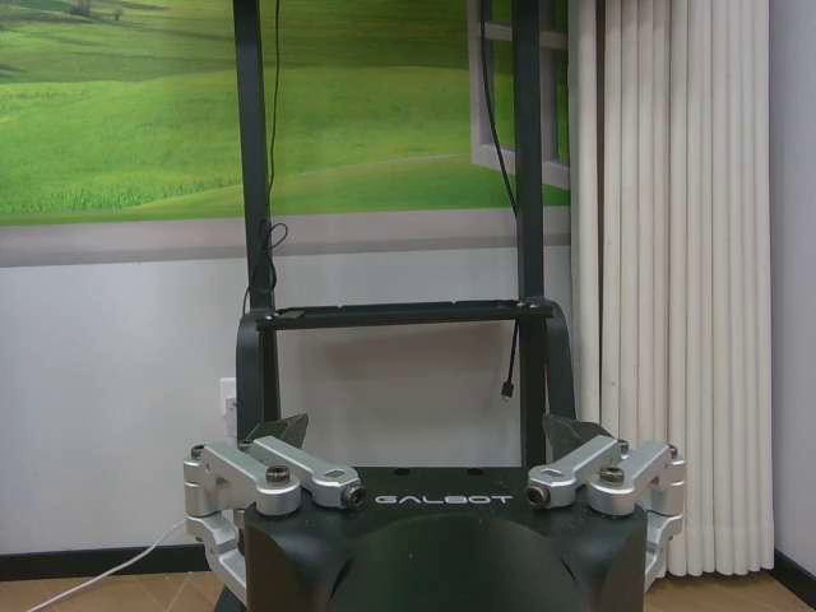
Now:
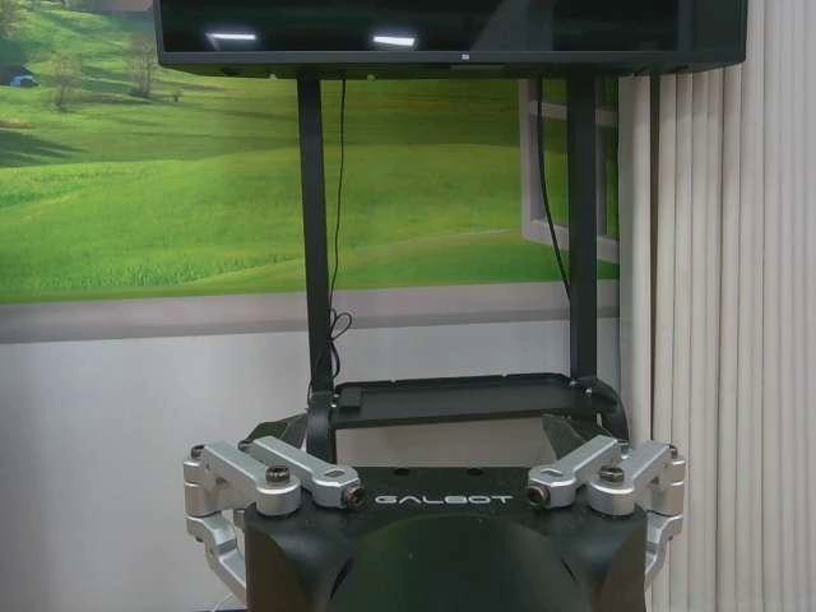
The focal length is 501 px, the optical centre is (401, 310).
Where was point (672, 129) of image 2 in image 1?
[617, 43]
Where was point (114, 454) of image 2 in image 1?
[56, 384]
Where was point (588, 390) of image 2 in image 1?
[530, 306]
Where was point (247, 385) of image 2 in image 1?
[192, 313]
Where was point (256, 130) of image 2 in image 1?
[200, 51]
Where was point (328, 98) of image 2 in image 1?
[269, 17]
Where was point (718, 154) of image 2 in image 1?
[665, 69]
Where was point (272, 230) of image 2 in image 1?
[216, 153]
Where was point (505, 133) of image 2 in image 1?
[454, 55]
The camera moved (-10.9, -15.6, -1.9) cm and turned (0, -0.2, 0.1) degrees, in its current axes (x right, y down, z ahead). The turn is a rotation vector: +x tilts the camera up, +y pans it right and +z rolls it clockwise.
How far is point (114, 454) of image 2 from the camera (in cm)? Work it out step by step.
Same point in image 1: (56, 384)
Lens distortion: small
With the camera's turn undone = (56, 384) rotated by (0, 0.2, -0.1) degrees = (59, 384)
Shift in y = 384 − 454 = -70 px
Pixels from centre = 384 − 310 = 74 px
Depth = (focal length × move down − pixels from centre × move ahead) / shift = (501 × (-15.6) − 74 × (-1.9)) / (-70) = (-7815.6 − (-140.6)) / (-70) = -7675 / (-70) = 109.6 cm
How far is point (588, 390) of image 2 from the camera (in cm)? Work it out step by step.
Same point in image 1: (530, 306)
Lens distortion: small
With the camera's turn undone = (530, 306) rotated by (0, 0.2, -0.1) degrees = (532, 306)
Shift in y = 306 − 390 = -84 px
Pixels from centre = 306 − 310 = -4 px
Depth = (focal length × move down − pixels from centre × move ahead) / shift = (501 × (-15.6) − (-4) × (-1.9)) / (-84) = (-7815.6 − 7.6) / (-84) = -7823.2 / (-84) = 93.1 cm
